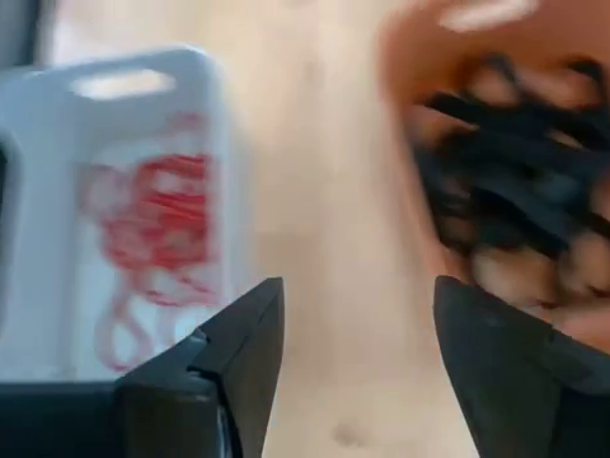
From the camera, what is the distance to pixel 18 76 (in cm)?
23.9

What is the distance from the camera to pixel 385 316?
25.3 centimetres

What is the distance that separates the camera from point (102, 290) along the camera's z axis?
0.28 metres

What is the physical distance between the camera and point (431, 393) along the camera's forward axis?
0.24 m

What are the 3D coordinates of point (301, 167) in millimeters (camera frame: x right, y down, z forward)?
(-2, -42, 286)

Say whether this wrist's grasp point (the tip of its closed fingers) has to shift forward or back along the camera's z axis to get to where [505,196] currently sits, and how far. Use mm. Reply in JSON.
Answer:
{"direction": "forward", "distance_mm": 104}

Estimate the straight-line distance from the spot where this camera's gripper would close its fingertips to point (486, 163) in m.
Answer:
0.15

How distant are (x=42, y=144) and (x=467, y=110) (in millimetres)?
263

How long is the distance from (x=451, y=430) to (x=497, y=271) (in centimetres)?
9.5

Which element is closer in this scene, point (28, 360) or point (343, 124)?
point (28, 360)

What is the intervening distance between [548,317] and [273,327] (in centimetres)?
20.6

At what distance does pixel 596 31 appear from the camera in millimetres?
232

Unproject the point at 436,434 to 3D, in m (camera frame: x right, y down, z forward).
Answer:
(0.075, 0.117, 0.232)

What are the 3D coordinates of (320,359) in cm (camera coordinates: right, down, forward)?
(1.0, 7.9, 25.2)

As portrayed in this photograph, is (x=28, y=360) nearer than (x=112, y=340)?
Yes

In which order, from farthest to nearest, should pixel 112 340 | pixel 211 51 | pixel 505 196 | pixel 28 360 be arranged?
pixel 211 51 → pixel 112 340 → pixel 28 360 → pixel 505 196

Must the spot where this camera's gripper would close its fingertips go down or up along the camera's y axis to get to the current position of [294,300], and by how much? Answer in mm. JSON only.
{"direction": "down", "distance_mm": 27}

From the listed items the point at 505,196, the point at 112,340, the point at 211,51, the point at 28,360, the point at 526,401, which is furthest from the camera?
the point at 211,51

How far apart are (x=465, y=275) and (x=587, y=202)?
0.08 m

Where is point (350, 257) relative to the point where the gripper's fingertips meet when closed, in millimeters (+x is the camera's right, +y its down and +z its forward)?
(16, 0, 156)

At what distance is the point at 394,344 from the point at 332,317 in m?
0.04

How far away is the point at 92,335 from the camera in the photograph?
27.7 cm

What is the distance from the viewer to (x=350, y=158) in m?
0.28

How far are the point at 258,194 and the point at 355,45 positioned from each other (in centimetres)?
13.2

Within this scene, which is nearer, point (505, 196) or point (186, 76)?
point (505, 196)

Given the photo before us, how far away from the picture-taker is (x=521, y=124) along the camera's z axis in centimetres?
22.4

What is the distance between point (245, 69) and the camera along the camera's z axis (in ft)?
1.03
